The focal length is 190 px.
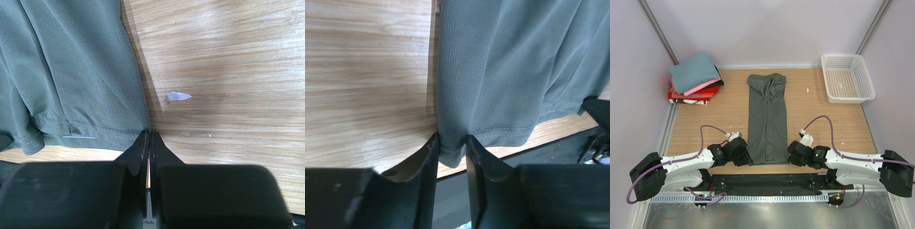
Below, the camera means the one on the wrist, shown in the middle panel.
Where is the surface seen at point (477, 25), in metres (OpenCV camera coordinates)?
(0.012, -0.052, 0.112)

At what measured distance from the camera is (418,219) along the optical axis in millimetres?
67

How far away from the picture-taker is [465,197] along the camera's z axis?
220 millimetres

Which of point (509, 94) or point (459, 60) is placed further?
point (509, 94)

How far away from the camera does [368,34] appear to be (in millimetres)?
92

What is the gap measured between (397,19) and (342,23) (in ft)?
0.081

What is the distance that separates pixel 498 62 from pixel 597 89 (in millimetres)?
176

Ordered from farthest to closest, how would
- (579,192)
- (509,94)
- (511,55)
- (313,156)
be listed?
(509,94)
(511,55)
(313,156)
(579,192)

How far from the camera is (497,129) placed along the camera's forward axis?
0.576 ft

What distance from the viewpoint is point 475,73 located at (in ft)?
0.417

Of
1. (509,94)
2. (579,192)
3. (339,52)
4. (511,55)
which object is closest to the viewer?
(579,192)

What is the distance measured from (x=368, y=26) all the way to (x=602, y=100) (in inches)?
10.13

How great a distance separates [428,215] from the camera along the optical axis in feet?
0.278

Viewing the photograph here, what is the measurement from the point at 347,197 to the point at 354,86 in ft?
0.277

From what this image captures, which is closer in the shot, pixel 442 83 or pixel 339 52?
pixel 339 52

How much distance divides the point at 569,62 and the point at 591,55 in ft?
0.132

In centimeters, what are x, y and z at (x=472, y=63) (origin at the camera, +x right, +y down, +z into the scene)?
(1.0, -3.3, 12.2)

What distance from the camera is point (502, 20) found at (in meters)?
0.122

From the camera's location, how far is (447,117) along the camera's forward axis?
13.5cm

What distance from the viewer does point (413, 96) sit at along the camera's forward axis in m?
0.121

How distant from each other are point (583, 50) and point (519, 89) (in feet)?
0.265

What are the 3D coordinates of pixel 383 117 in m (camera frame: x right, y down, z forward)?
(-0.046, 0.002, 0.119)
